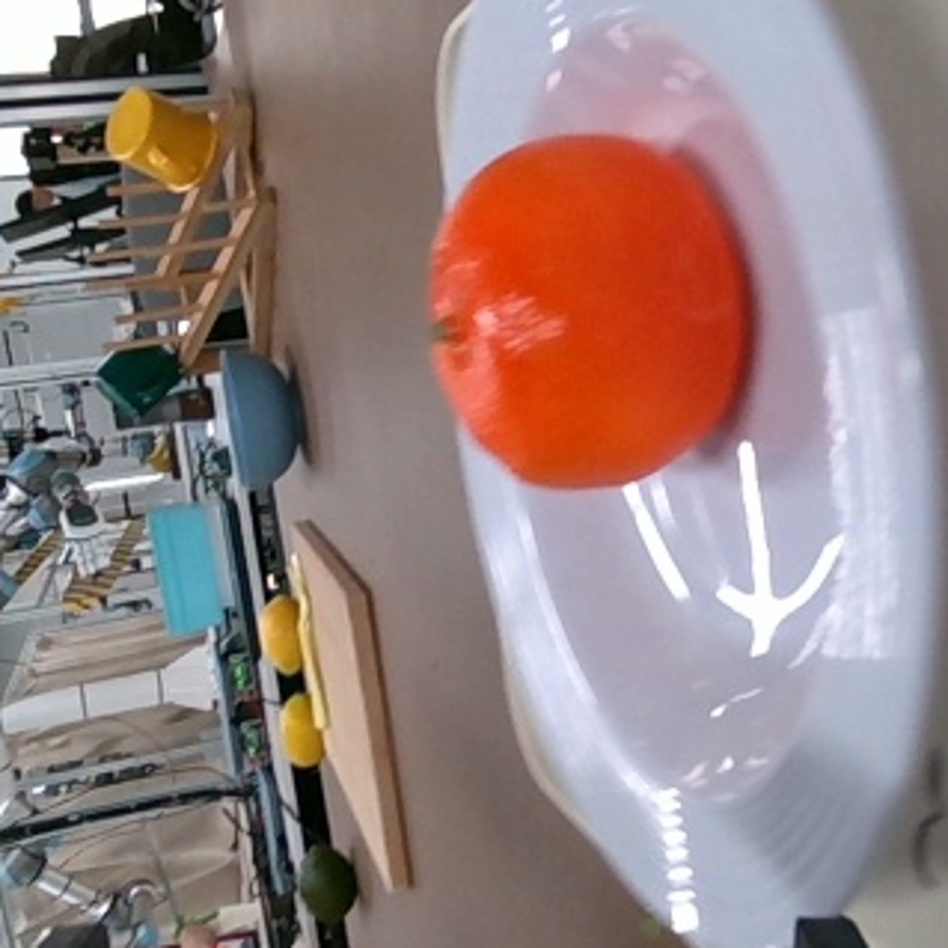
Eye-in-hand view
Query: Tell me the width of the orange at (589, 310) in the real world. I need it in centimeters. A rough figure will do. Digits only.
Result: 7
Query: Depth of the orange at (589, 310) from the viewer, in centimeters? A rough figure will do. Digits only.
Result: 22
